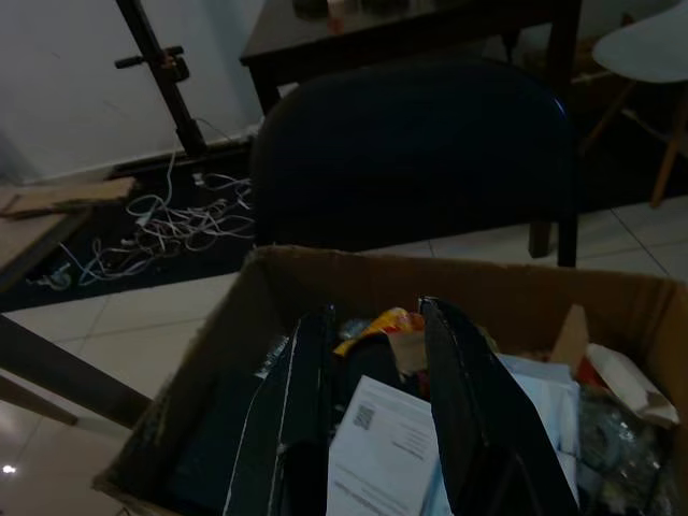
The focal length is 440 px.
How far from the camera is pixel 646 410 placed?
0.37 meters

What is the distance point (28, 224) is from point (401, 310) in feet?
1.30

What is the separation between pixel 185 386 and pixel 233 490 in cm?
42.3

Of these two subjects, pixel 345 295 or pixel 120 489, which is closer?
pixel 120 489

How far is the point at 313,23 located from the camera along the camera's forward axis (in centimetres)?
98.2

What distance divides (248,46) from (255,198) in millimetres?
490

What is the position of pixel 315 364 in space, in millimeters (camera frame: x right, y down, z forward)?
(-5, 20, 80)

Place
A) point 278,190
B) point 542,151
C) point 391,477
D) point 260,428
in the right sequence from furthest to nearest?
point 278,190, point 542,151, point 391,477, point 260,428

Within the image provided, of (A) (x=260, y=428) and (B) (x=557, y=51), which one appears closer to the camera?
(A) (x=260, y=428)

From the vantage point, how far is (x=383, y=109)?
21.61 inches

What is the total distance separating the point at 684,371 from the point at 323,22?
3.018 feet

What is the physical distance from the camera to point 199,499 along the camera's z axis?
1.282ft

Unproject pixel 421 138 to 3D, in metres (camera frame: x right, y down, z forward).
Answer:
(0.101, -0.148, 0.544)

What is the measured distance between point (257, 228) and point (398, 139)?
0.24 m

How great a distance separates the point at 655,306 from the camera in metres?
0.41

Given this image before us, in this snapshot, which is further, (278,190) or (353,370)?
(278,190)

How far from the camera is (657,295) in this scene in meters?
0.40

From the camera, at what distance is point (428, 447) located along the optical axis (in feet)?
1.16

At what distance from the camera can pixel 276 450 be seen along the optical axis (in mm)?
65

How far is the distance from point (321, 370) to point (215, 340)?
44.1cm

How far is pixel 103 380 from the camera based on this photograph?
0.60 meters

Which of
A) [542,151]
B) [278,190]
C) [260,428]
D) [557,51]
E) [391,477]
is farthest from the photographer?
[557,51]

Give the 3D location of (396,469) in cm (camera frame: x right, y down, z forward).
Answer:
(4.5, 17.2, 35.8)
